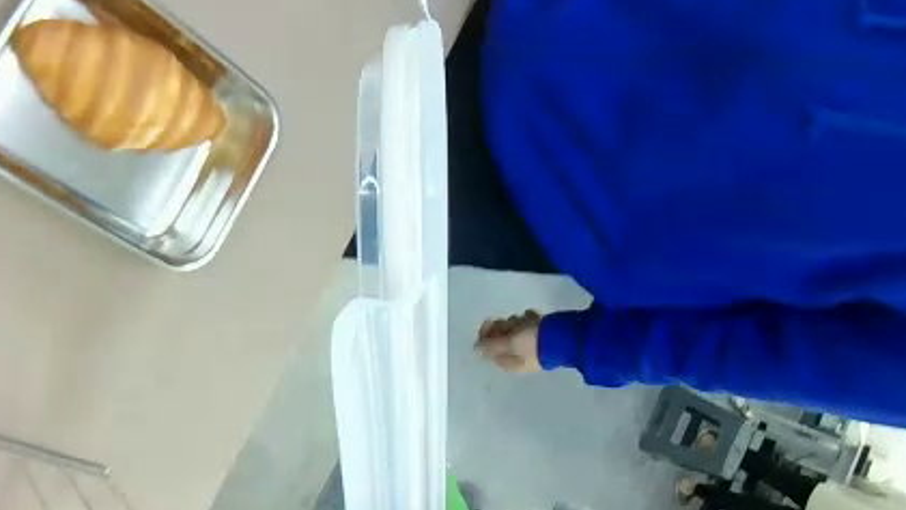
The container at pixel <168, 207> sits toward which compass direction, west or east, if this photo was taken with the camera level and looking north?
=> West.
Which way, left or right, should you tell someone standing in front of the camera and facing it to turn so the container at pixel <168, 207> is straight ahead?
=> Right.
